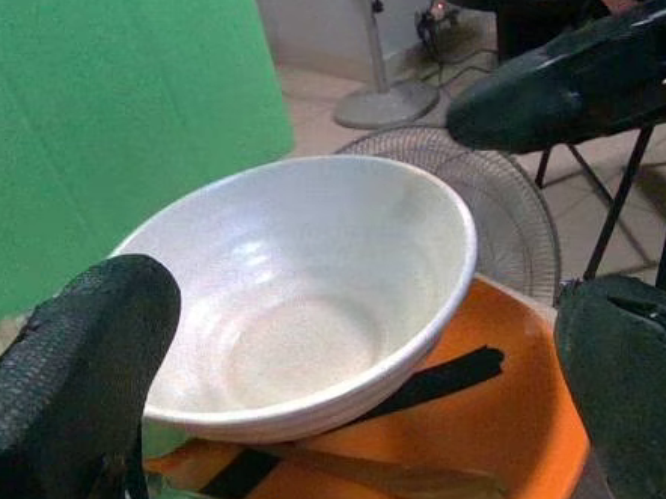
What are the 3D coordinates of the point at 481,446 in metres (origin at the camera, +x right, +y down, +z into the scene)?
(0.054, 0.072, 0.227)

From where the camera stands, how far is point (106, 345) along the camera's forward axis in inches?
2.84

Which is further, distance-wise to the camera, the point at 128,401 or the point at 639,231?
the point at 639,231

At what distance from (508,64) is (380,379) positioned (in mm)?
104

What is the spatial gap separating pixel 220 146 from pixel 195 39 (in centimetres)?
7.4

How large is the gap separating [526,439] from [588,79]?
123 millimetres

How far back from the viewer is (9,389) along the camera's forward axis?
0.198ft

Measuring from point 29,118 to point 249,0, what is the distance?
0.523 ft

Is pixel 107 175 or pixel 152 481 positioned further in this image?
pixel 107 175

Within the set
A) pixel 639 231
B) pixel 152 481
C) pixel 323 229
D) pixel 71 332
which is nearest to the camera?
pixel 71 332

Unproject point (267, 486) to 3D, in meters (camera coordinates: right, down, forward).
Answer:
(-0.025, 0.090, 0.235)

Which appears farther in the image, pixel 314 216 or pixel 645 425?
pixel 314 216

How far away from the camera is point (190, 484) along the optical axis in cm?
24.3

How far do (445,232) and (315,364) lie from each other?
0.269 feet

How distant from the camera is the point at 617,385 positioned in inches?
3.22

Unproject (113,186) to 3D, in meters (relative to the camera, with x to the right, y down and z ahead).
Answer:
(-0.140, -0.040, 0.391)

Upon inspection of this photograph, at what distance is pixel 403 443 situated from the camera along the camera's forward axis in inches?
9.42

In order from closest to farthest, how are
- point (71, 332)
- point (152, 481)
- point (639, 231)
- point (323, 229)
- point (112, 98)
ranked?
point (71, 332)
point (152, 481)
point (323, 229)
point (112, 98)
point (639, 231)

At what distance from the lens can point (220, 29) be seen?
0.399m

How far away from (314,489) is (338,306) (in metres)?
0.087

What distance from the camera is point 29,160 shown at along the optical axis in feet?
1.159

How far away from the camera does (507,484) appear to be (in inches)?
8.19

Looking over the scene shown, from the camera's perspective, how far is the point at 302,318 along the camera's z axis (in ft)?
0.962
